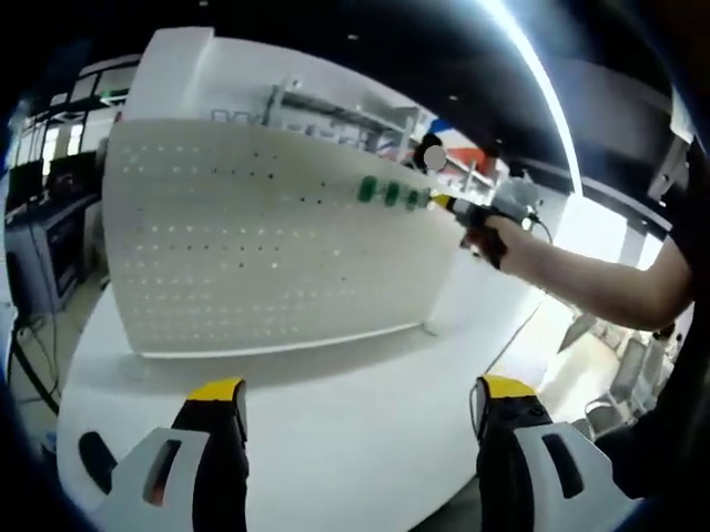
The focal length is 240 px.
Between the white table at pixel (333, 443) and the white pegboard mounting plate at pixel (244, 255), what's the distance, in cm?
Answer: 29.7 cm
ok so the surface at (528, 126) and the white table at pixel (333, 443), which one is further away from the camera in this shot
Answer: The surface at (528, 126)
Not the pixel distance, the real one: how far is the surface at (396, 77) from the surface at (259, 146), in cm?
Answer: 320.2 cm
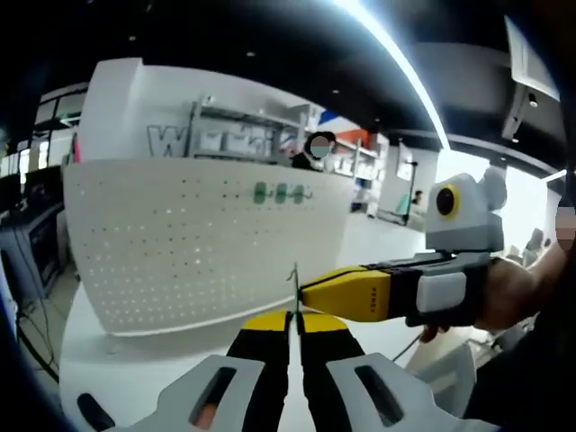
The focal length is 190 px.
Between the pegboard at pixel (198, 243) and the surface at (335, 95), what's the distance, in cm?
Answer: 362.8 cm
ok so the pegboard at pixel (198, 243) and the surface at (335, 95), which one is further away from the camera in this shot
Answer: The surface at (335, 95)
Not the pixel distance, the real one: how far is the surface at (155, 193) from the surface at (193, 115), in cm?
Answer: 256.8 cm
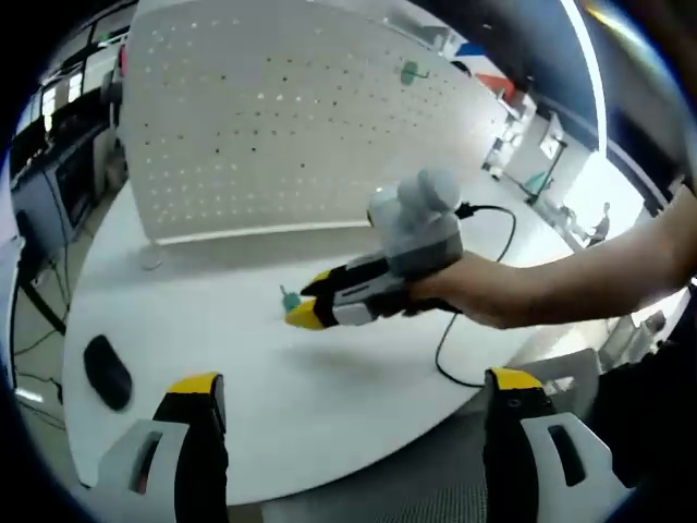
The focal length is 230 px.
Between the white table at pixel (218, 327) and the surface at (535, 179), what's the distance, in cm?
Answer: 245.2 cm
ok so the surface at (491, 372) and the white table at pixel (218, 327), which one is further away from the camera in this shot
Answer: The white table at pixel (218, 327)
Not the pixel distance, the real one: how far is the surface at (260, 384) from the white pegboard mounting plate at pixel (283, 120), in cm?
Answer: 32.6 cm
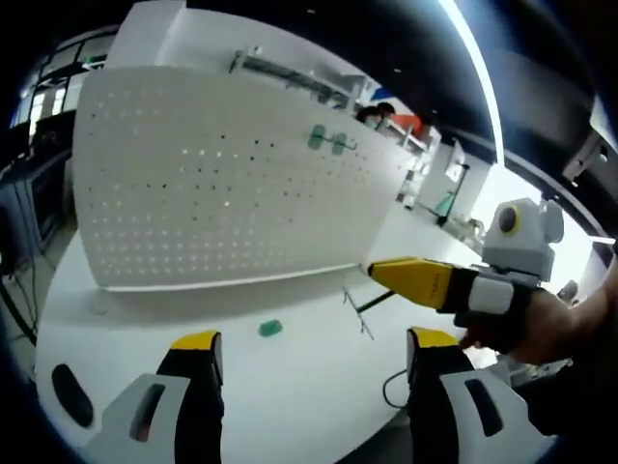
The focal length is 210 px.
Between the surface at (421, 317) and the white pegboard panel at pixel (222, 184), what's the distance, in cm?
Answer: 57.0 cm
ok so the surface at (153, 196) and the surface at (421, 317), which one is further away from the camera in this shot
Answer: The surface at (421, 317)
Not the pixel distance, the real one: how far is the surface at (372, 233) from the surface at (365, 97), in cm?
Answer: 287.9 cm
